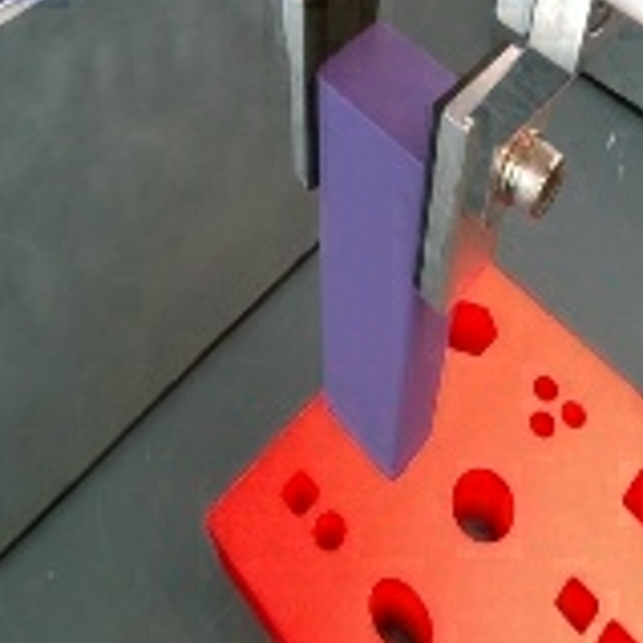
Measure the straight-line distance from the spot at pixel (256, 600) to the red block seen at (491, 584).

12.6 cm.

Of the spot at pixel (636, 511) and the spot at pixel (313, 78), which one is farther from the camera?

The spot at pixel (636, 511).

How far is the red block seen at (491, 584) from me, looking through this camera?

33.1 cm.

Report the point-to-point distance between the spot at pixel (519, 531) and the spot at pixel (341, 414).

17.9 cm.

